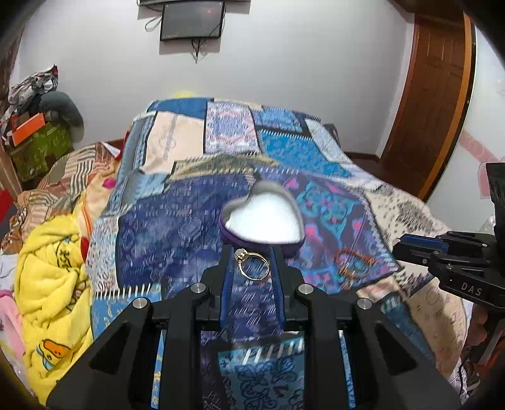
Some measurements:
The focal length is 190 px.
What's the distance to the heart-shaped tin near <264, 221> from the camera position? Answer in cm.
Approximately 23.3 centimeters
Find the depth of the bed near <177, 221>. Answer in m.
Approximately 0.232 meters
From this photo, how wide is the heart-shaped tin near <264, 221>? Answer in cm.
Approximately 9.8 centimeters
